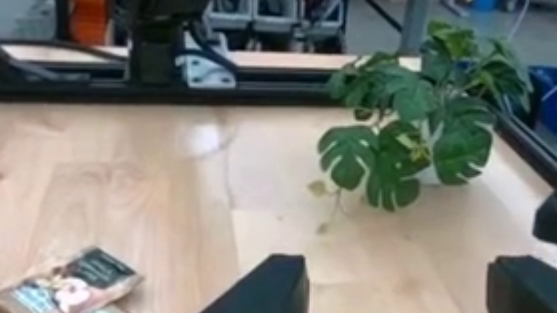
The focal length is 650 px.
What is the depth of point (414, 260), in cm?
47.5
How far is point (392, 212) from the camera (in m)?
0.533
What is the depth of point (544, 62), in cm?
347.1
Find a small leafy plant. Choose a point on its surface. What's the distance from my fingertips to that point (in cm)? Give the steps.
Where the fingertips would meet: pixel (397, 267), depth ≈ 10.9 cm
Small leafy plant: pixel (426, 108), depth ≈ 51.2 cm
Forward = object depth - fingertip depth = 51.2 - 10.9 = 40.3 cm
Right of the fingertips ≈ 6.1 cm
Down from the fingertips ≈ -5.7 cm
Total distance = √(forward² + right² + down²) = √(40.3² + 6.1² + (-5.7)²) = 41.2 cm
